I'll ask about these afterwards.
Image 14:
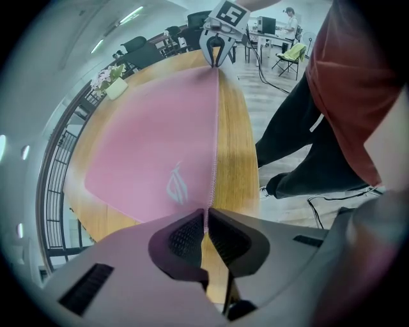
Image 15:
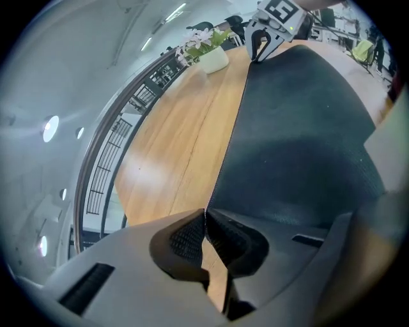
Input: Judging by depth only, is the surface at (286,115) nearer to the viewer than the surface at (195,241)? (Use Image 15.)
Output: no
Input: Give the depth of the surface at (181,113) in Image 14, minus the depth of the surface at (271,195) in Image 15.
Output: 69 millimetres
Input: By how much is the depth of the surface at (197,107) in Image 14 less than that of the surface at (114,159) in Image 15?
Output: 3648 millimetres
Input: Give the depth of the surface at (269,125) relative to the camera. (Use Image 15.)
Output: approx. 113 millimetres
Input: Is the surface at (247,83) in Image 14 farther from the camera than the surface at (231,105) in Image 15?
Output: yes
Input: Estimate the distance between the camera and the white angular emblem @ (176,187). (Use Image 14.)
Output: approx. 122 millimetres
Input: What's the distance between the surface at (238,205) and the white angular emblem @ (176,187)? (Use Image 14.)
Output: approx. 80 millimetres
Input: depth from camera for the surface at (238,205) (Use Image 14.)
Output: approx. 103 millimetres
